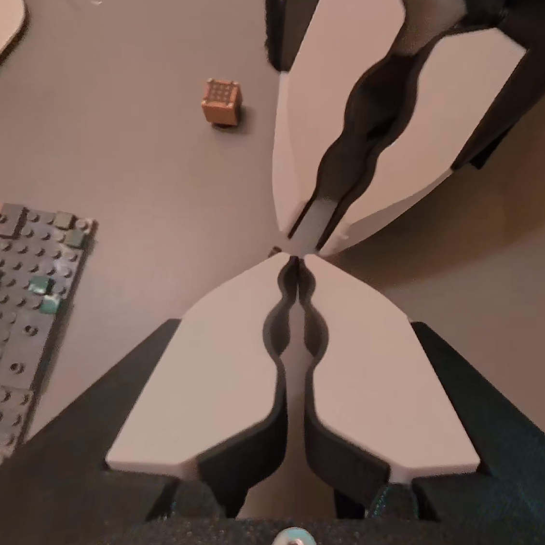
Does point [218, 470] or point [382, 215] sit farther from the camera?
=> Point [382, 215]
Guess how far point [428, 507] is from the lens.
=> About 56 mm
Depth check: is point [308, 86] in front of point [253, 210] from the camera's point of view? (Y/N)
=> Y
Out of point [209, 332] and point [217, 198], which is closer in?
=> Point [209, 332]
Give an estimate of the distance between point [209, 332] and point [428, 507].
=> About 57 mm
Taking depth into account, what's the distance between point [308, 86] and point [217, 198]?
=> About 82 mm
